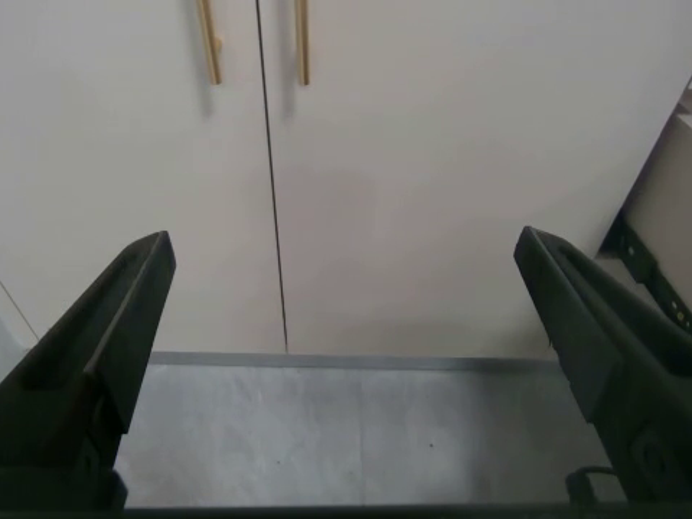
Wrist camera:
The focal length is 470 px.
**The spot at pixel column 237, row 216 and the spot at pixel column 404, row 414: which is further from the camera?**
The spot at pixel column 404, row 414, by depth.

**How far is the spot at pixel column 451, row 273 from me, looking through this camera?**
Roughly 24.3 inches from the viewpoint.

**Quick one: depth of the spot at pixel column 25, row 237?**
Roughly 21.5 inches from the viewpoint.

